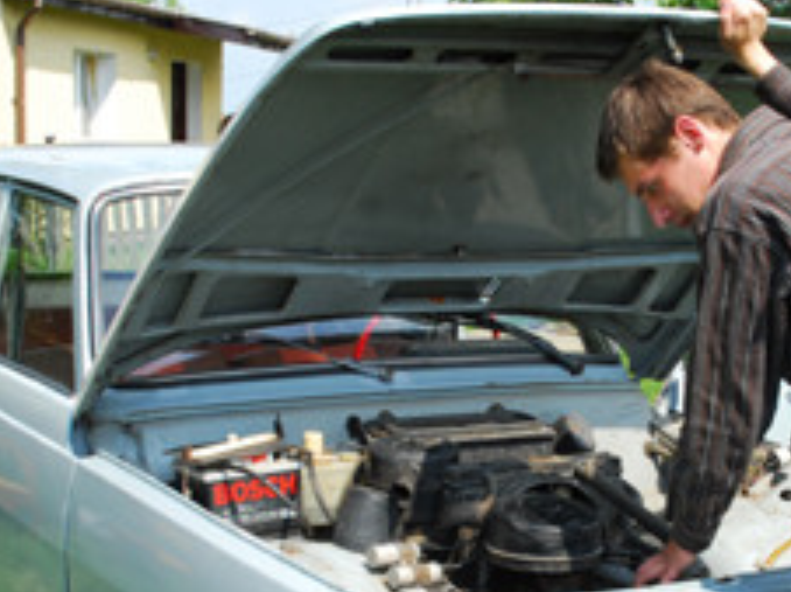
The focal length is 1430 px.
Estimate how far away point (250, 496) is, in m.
3.742
